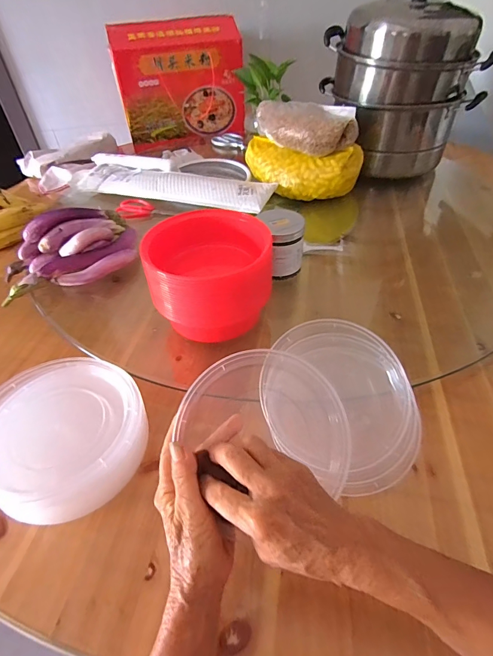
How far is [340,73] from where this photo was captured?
841 mm

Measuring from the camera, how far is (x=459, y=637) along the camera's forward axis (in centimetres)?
24.8

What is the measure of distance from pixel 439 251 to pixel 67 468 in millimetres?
723

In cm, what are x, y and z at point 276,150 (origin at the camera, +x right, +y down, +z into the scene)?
(6.6, -39.7, 81.1)

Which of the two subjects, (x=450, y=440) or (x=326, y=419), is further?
(x=450, y=440)

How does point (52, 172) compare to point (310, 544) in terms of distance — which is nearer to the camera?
point (310, 544)

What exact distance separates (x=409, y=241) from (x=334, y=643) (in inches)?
26.55

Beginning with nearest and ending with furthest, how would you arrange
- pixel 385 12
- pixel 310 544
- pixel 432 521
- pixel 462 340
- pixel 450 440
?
pixel 310 544 → pixel 432 521 → pixel 450 440 → pixel 462 340 → pixel 385 12

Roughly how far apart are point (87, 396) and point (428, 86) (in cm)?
90.9

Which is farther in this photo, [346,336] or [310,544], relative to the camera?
[346,336]

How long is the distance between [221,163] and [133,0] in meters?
1.21

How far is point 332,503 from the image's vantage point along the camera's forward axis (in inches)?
11.22

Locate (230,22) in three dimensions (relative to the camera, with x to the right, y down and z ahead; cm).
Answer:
(-4.9, -91.2, 108.3)

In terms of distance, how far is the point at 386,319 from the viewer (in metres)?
0.58

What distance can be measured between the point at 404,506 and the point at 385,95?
84.4 cm

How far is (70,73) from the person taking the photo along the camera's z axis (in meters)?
1.63

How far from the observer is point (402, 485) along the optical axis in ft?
1.28

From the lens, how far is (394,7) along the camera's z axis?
0.76 metres

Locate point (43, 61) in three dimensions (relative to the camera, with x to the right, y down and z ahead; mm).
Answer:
(-913, -1201, 1638)

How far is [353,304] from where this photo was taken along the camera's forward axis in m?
0.61

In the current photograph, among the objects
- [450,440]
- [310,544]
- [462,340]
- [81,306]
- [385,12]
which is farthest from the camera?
[385,12]

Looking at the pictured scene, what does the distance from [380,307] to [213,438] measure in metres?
0.38

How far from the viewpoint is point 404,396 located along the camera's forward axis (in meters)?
0.43
